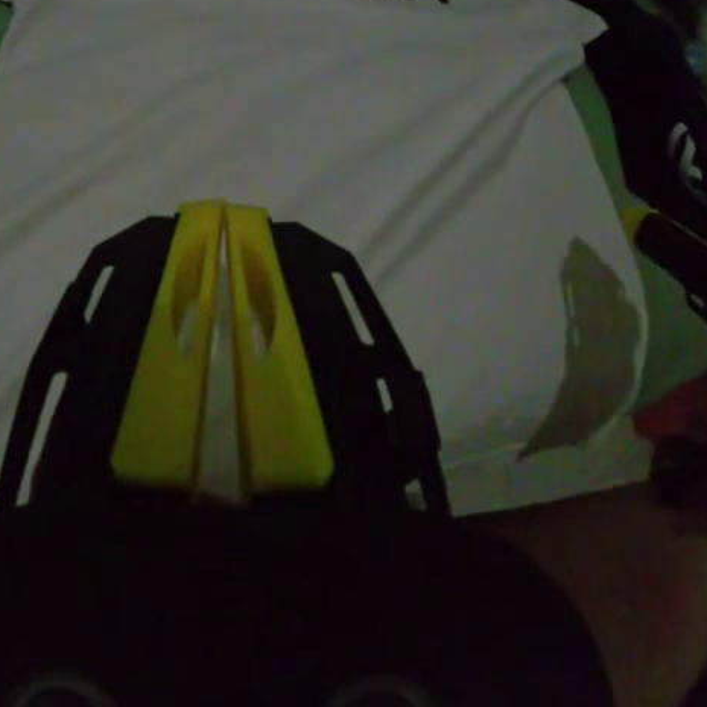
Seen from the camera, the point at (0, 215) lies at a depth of 308 millimetres.
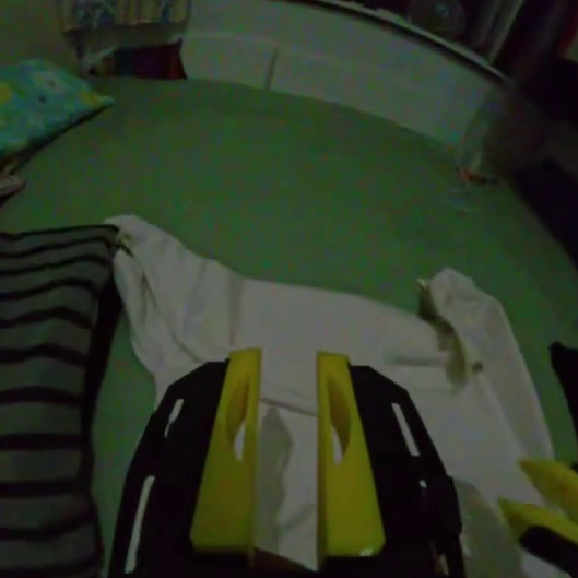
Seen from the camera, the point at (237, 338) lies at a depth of 535 millimetres.
